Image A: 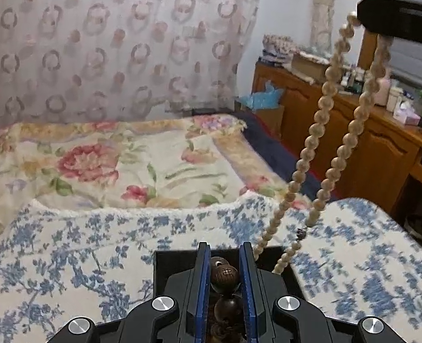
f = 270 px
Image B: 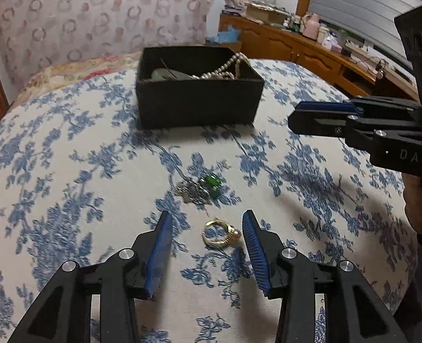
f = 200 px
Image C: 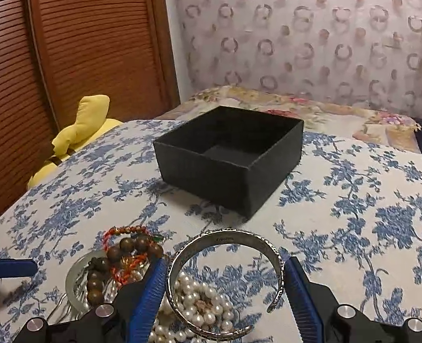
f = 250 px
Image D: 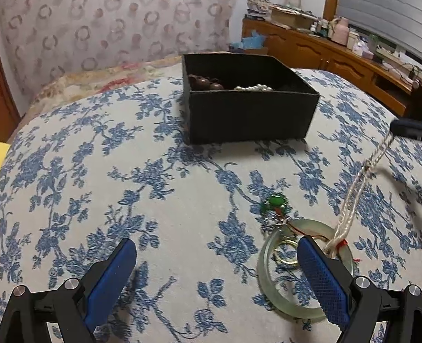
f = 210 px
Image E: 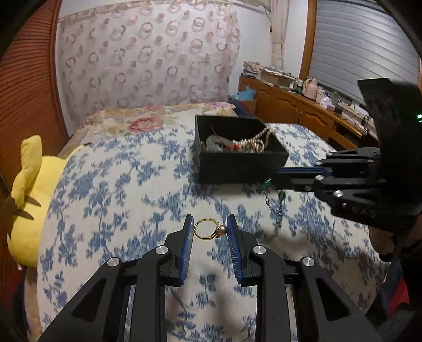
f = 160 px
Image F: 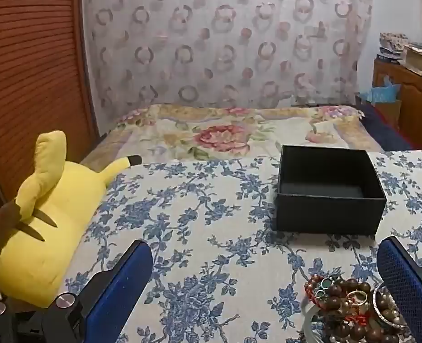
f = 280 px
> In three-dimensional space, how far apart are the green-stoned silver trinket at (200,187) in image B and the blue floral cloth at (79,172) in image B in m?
0.11 m
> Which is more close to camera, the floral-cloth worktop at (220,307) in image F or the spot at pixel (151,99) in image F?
the floral-cloth worktop at (220,307) in image F
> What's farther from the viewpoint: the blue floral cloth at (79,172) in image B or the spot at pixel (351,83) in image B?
the spot at pixel (351,83) in image B
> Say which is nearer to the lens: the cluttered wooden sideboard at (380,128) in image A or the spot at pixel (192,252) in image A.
the spot at pixel (192,252) in image A
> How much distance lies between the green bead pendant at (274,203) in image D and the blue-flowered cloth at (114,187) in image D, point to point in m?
0.13 m
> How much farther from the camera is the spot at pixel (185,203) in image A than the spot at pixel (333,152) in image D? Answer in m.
0.64 m
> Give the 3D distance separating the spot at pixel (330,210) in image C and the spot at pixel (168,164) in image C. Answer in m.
0.18 m
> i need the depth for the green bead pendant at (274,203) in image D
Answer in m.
0.15 m
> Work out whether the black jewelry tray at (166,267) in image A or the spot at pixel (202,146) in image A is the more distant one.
the spot at pixel (202,146) in image A
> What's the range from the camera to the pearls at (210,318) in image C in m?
0.14 m
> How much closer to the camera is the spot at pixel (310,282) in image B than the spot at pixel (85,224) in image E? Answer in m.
0.10 m
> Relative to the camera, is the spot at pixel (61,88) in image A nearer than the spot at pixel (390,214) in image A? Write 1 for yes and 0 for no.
0
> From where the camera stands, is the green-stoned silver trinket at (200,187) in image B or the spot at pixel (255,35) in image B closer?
the green-stoned silver trinket at (200,187) in image B
